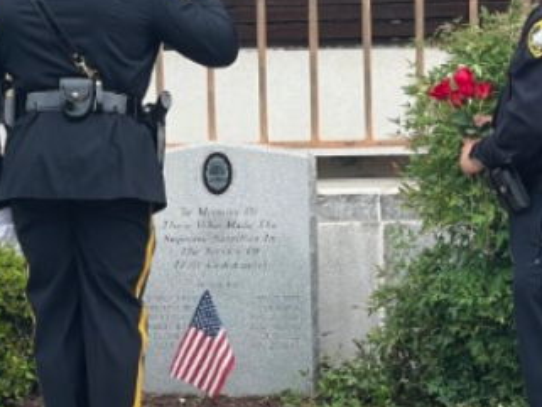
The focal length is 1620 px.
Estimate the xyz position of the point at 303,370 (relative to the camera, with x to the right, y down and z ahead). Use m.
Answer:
(0.12, 0.62, 6.07)

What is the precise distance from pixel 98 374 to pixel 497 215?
156 centimetres

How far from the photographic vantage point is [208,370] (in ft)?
19.7

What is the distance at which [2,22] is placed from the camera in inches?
176

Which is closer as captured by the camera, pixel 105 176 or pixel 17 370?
pixel 105 176

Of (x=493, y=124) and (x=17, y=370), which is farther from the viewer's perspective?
(x=17, y=370)

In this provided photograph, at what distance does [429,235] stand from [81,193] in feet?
6.48

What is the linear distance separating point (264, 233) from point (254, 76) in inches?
82.2

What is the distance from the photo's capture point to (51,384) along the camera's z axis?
4660 mm

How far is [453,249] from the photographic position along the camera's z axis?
18.5 ft

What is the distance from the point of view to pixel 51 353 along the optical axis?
465 cm

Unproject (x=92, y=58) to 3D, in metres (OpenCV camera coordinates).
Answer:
(-0.49, -0.40, 4.44)

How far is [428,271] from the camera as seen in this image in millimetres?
5685

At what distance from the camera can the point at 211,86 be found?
6.71 metres

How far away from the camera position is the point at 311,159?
5.95 m

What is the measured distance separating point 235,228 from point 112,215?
60.7 inches

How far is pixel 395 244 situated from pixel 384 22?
98.2 inches

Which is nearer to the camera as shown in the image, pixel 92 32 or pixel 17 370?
pixel 92 32

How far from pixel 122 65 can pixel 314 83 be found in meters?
2.22

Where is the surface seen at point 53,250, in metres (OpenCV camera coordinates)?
(-0.62, 0.13, 4.58)

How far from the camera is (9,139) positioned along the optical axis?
459 cm
